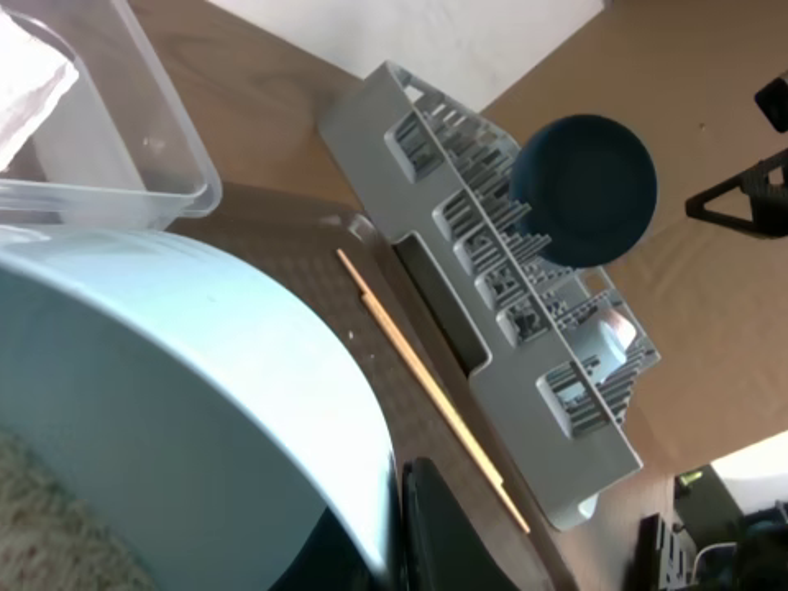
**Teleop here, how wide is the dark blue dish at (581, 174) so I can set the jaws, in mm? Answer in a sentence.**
My estimate is 183 millimetres.

